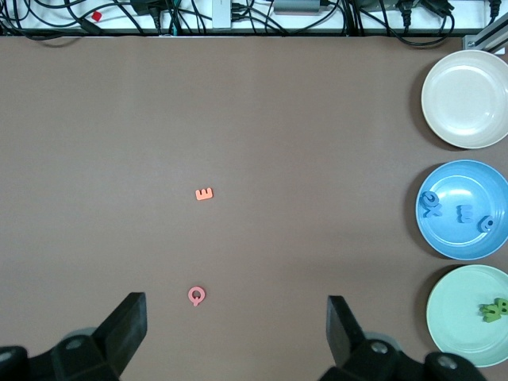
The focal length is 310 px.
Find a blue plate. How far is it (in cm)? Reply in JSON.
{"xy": [461, 218], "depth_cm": 61.9}
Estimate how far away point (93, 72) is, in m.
0.635
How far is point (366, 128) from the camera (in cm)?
63.1
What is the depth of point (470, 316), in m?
0.616
